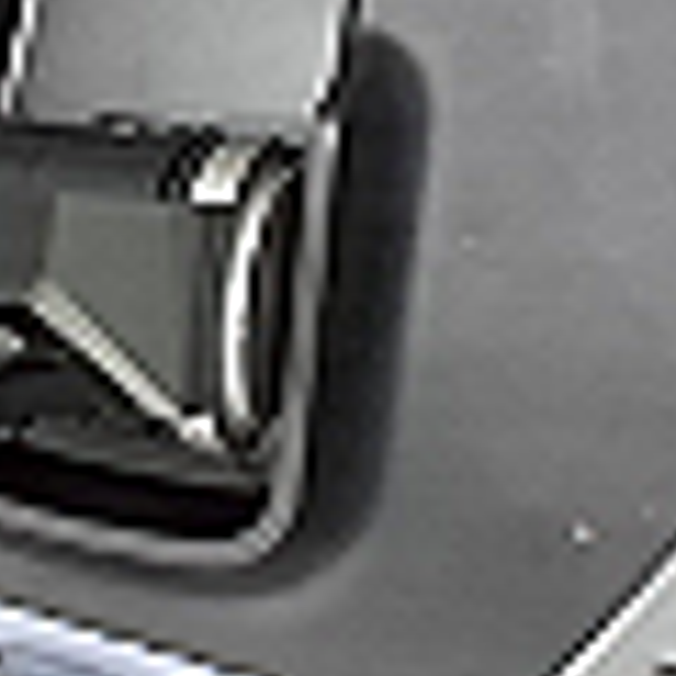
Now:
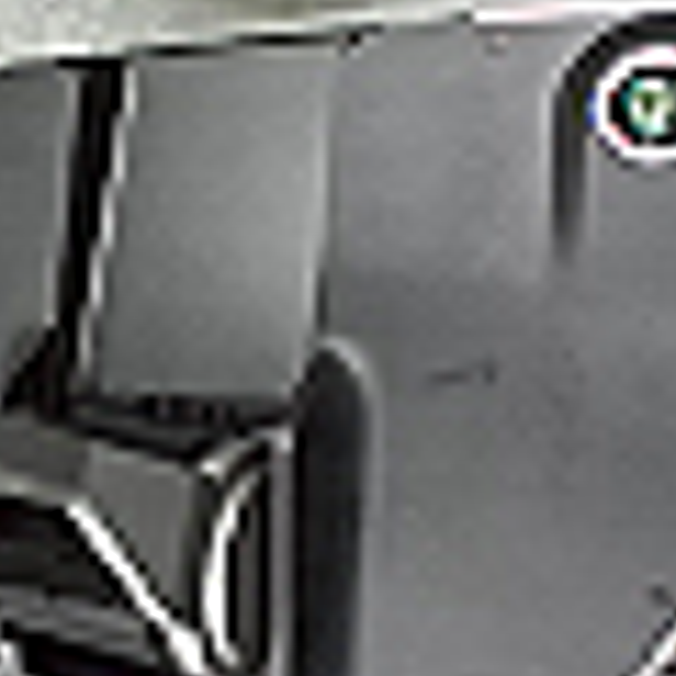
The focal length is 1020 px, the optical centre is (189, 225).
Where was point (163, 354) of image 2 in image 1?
[128, 65]
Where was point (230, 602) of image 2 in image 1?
[248, 344]
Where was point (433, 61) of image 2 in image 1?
out of view
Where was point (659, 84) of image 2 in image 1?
out of view
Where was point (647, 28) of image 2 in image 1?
out of view
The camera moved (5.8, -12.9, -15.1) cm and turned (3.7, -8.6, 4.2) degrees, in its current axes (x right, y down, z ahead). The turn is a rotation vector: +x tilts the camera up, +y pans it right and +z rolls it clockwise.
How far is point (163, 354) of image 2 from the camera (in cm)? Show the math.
Match in image 1: (128, 65)
Lens distortion: small
Corrected for the turn = (128, 65) rotated by (-3.7, 8.6, -4.2) degrees = (272, 131)
Shift in y = 131 - 354 = -223 px
Pixels from centre = 131 - 225 = -94 px
Depth = (focal length × move down - pixels from centre × move ahead) / shift = (1020 × (-12.9) - (-94) × (-15.1)) / (-223) = (-13158 - 1419.4) / (-223) = -14577.4 / (-223) = 65.4 cm
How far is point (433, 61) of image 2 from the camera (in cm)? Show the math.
Match in image 1: out of view, so can't triangulate
Depth ≈ 55.6 cm
